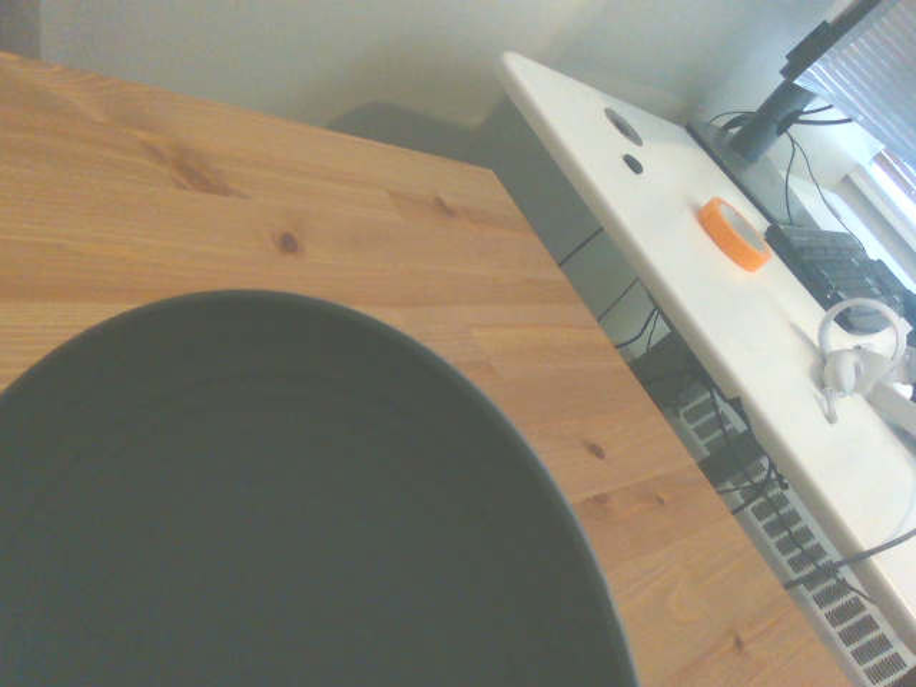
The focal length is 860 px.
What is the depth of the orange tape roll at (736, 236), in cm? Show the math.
Physical size ~ 10.3 cm
Edge pixels: (705, 206), (763, 264)
Apparent size = sqrt((763 - 705)**2 + (264 - 206)**2) = 82 px
Distance from the camera = focal length * physical size / apparent size = 860 * 10.3 / 82 = 108.0 cm
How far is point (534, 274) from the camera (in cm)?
71.3
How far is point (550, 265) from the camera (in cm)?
74.7
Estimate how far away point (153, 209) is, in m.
0.452
